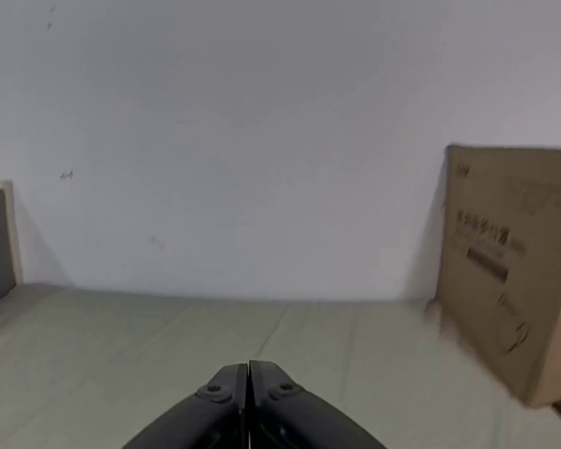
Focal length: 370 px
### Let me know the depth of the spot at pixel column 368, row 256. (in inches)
Roughly 44.0 in from the viewpoint.

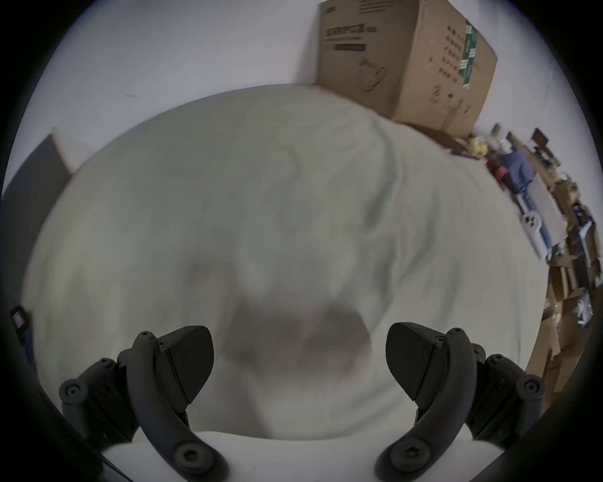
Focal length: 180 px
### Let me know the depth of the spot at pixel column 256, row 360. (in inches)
Roughly 4.6 in from the viewpoint.

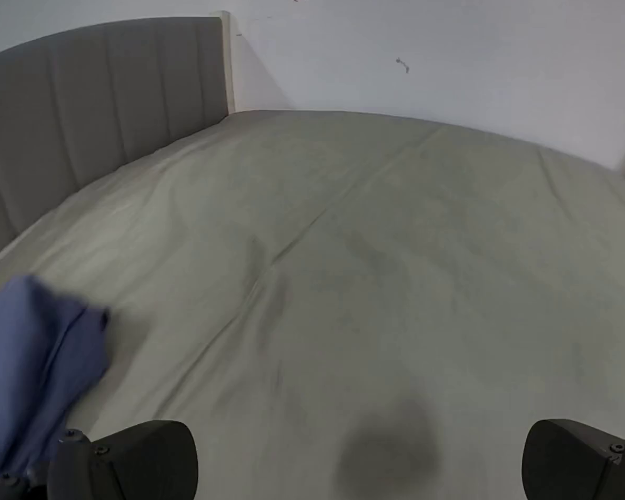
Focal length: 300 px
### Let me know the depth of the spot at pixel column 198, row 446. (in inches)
Roughly 5.2 in from the viewpoint.

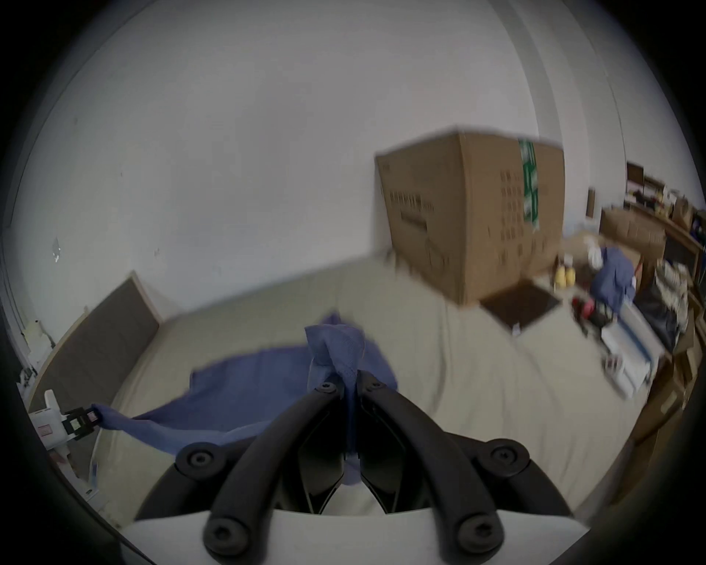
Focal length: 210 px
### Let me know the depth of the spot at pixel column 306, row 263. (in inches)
Roughly 40.8 in from the viewpoint.

